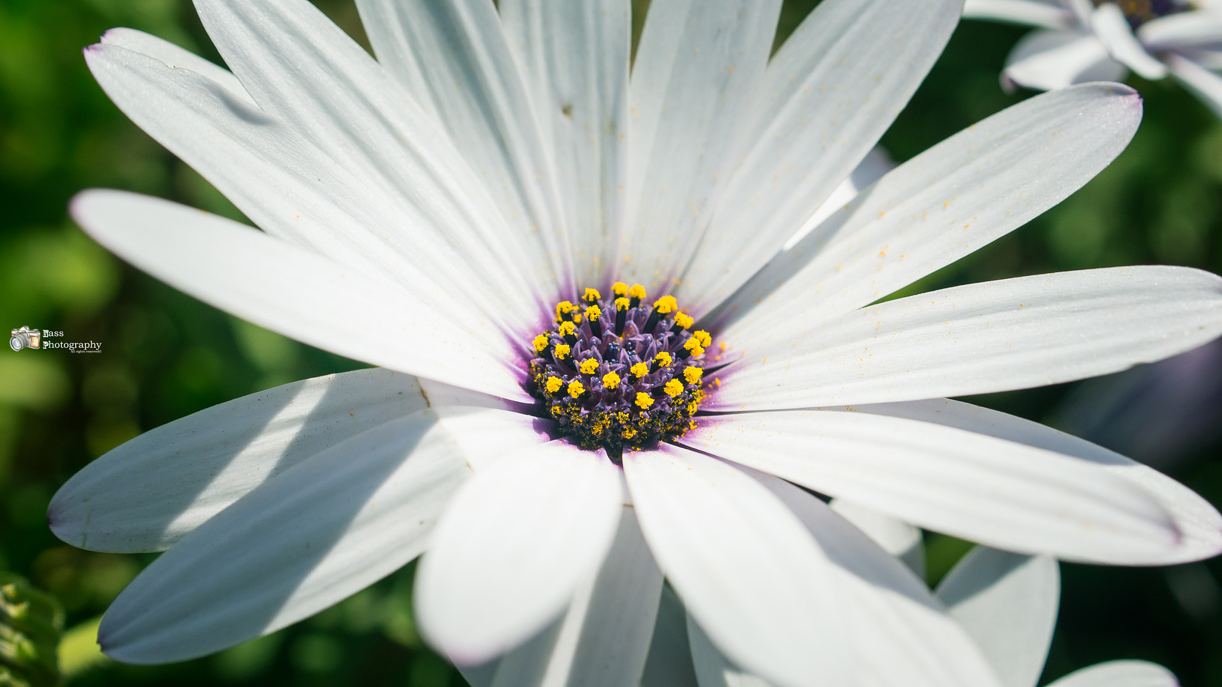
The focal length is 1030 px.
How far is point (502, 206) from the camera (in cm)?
7.2
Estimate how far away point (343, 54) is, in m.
0.063
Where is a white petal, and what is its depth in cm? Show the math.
Pixel: (950, 483)
Opposite edges: (700, 424), (1177, 535)
Size in the image = sqrt((1177 - 700)^2 + (535 - 424)^2) = 490 px
Real size: about 2.7 cm
Depth = focal length * real size / size in the image = 1030 * 2.7 / 490 = 5.7 cm
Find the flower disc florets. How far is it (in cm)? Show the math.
Pixel: (620, 369)
Opposite edges: (530, 379), (704, 361)
Size in the image = sqrt((704 - 530)^2 + (379 - 361)^2) = 175 px
Real size: about 1.3 cm
Depth = focal length * real size / size in the image = 1030 * 1.3 / 175 = 7.7 cm
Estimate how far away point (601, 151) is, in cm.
7.4
